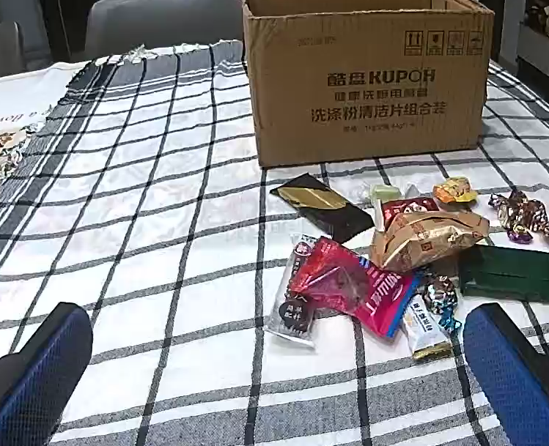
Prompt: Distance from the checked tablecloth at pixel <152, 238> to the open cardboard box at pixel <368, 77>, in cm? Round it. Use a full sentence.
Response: A string stretched from the open cardboard box at pixel <368, 77> to the checked tablecloth at pixel <152, 238> would measure 24 centimetres.

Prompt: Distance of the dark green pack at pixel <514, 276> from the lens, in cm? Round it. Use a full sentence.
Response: The z-distance from the camera to the dark green pack at pixel <514, 276> is 29 centimetres.

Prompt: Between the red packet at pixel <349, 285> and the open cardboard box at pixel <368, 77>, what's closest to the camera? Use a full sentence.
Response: In this photo, of the red packet at pixel <349, 285> and the open cardboard box at pixel <368, 77>, the one closer to the camera is the red packet.

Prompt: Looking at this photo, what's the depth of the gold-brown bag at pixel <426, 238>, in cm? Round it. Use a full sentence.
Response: The gold-brown bag at pixel <426, 238> sits 28 centimetres from the camera.

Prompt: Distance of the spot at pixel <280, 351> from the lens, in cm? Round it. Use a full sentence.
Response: As far as I can tell, the spot at pixel <280, 351> is 28 centimetres from the camera.

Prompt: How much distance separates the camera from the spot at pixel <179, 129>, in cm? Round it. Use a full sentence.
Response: The distance from the camera to the spot at pixel <179, 129> is 53 centimetres.

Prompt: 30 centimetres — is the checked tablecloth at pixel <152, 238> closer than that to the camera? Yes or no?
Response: No.

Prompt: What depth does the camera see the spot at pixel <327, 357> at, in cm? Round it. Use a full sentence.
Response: From the viewpoint of this photo, the spot at pixel <327, 357> is 27 centimetres away.

